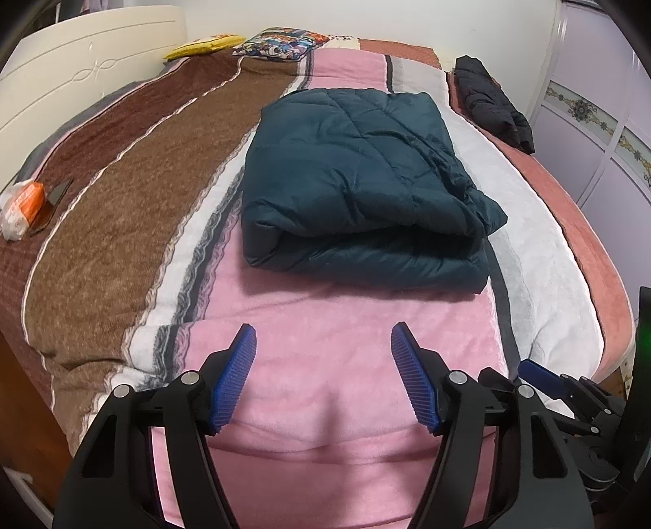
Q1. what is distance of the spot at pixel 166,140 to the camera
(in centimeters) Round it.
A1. ~39 centimeters

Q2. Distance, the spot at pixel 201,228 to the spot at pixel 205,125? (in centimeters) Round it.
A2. ~33 centimeters

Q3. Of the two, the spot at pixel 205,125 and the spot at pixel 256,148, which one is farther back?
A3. The spot at pixel 205,125

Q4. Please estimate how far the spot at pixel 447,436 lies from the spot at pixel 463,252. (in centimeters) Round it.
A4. ~24 centimeters

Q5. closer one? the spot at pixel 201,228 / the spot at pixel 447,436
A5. The spot at pixel 447,436

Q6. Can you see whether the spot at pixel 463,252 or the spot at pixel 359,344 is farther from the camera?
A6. The spot at pixel 463,252

